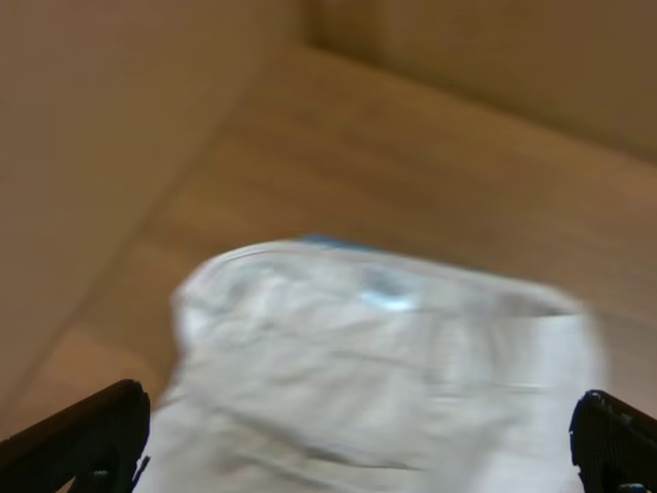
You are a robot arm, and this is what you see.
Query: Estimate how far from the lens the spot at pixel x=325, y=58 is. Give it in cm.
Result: Maybe 51.5 cm.
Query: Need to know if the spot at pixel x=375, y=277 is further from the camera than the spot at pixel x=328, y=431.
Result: yep
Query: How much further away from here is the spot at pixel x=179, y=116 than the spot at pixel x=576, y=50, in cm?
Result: Approximately 6.4 cm.
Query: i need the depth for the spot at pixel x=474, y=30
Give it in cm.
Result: Somewhere near 40.1 cm.
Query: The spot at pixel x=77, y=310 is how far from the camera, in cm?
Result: 40.7 cm from the camera.
